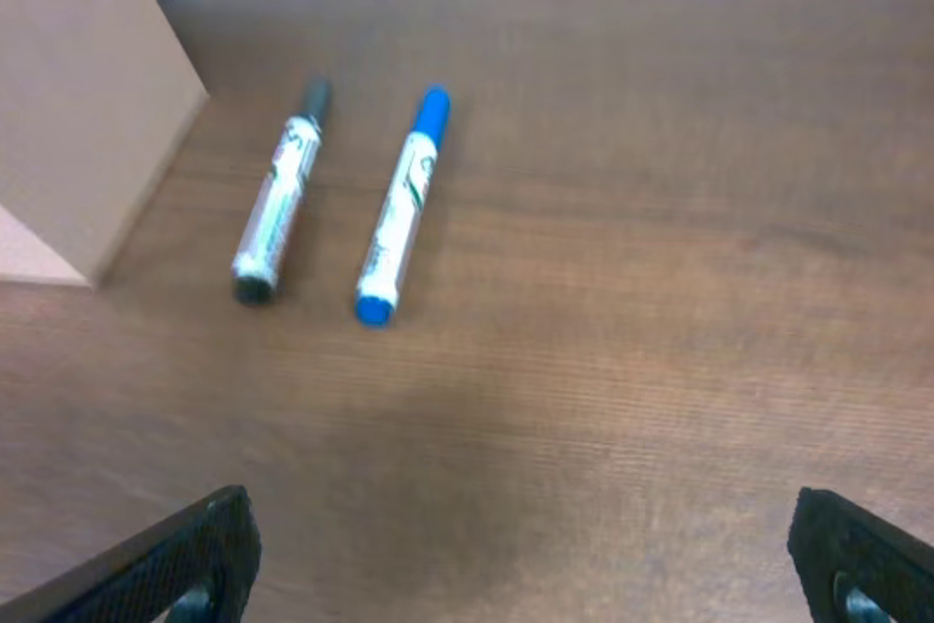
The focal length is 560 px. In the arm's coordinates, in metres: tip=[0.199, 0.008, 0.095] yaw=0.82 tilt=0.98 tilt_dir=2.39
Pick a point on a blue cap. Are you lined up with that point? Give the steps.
Blue cap: pixel (433, 118)
Where the gripper would land, going straight down: (527, 585)
Error right in the picture: about -0.051 m
Error up in the picture: about 0.213 m
Picture right, in the arm's axes = (cos(yaw), sin(yaw)) = (cos(0.82), sin(0.82)) = (0.682, 0.731)
Picture up, in the arm's axes = (-sin(yaw), cos(yaw)) = (-0.731, 0.682)
Move = error right * picture right + error up * picture up = -0.051 * (0.682, 0.731) + 0.213 * (-0.731, 0.682) = (-0.190, 0.108) m
Goal = tip + move = (0.199, 0.008) + (-0.190, 0.108) = (0.009, 0.116) m
Length of the move = sqrt((-0.190)^2 + 0.108^2) = 0.219 m
Lined up (within 0.02 m)? 0.219 >= 0.02, so no
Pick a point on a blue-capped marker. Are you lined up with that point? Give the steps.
Blue-capped marker: pixel (393, 236)
Where the gripper would land, going straight down: (527, 585)
Error right in the picture: about -0.060 m
Error up in the picture: about 0.135 m
Picture right, in the arm's axes = (cos(yaw), sin(yaw)) = (cos(0.82), sin(0.82)) = (0.682, 0.731)
Picture up, in the arm's axes = (-sin(yaw), cos(yaw)) = (-0.731, 0.682)
Move = error right * picture right + error up * picture up = -0.060 * (0.682, 0.731) + 0.135 * (-0.731, 0.682) = (-0.140, 0.048) m
Goal = tip + move = (0.199, 0.008) + (-0.140, 0.048) = (0.059, 0.056) m
Length of the move = sqrt((-0.140)^2 + 0.048^2) = 0.148 m
Lined up (within 0.02 m)? 0.148 >= 0.02, so no
